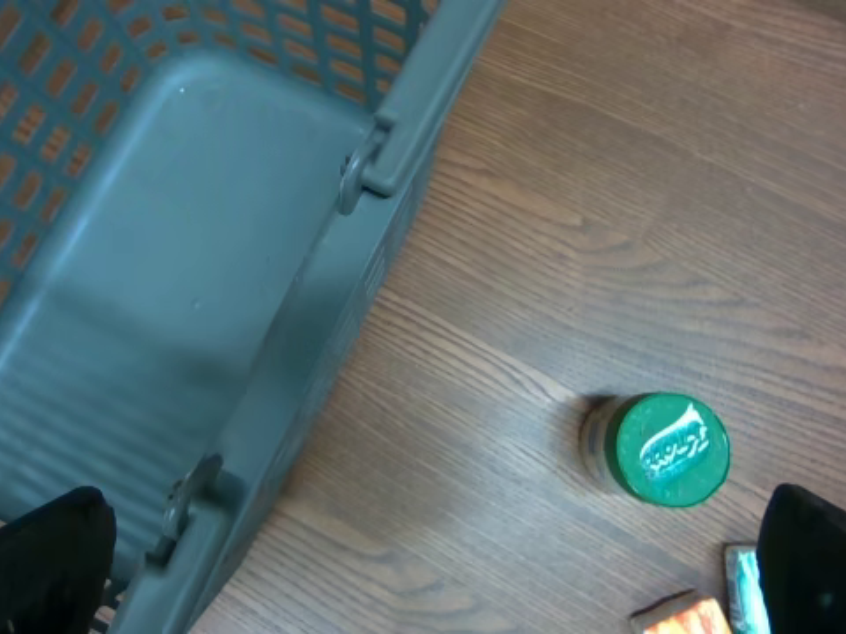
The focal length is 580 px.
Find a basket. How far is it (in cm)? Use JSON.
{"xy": [143, 164], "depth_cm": 44.1}
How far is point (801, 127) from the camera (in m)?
0.449
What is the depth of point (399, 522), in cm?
40.3
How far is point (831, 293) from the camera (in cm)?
42.4
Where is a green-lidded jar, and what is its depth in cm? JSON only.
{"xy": [653, 434], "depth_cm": 32.6}
